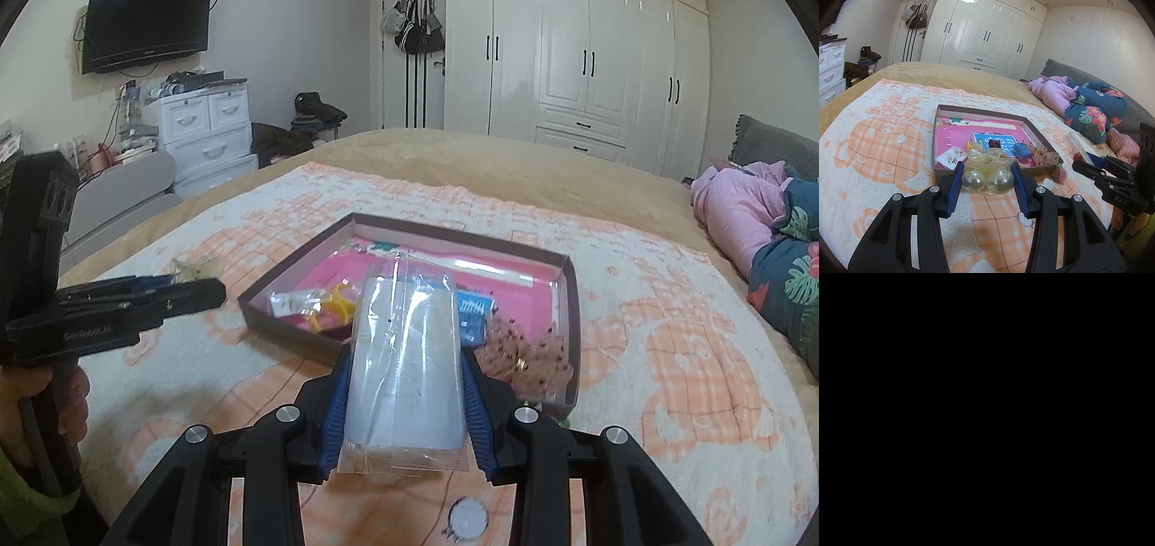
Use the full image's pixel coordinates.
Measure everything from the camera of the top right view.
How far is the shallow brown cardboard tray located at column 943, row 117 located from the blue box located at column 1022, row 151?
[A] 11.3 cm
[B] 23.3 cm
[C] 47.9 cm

[B]

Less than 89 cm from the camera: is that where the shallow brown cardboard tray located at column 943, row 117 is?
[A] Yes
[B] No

[A]

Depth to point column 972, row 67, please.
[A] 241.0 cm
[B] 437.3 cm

[A]

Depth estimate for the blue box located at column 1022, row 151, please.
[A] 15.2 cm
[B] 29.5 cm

[B]

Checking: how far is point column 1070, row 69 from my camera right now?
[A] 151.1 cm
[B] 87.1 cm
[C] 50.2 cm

[A]

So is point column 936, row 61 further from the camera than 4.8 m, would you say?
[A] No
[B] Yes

[A]

